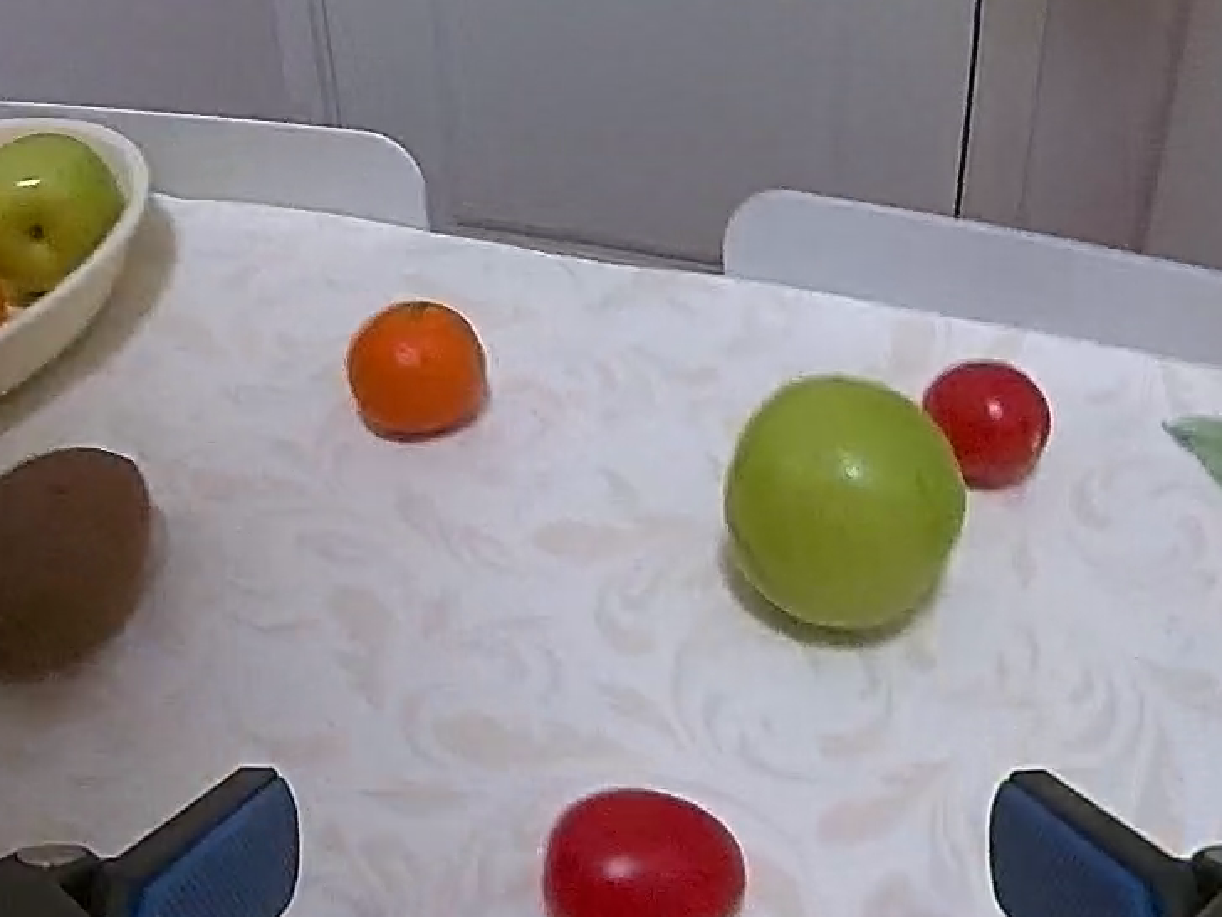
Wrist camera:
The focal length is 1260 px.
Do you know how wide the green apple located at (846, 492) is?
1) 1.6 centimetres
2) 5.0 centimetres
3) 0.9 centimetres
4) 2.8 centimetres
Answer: 2
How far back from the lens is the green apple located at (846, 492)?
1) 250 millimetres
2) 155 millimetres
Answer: 1
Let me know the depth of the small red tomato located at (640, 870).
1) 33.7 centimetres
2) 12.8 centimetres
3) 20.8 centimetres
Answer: 3
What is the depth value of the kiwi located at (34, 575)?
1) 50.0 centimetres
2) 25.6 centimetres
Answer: 2
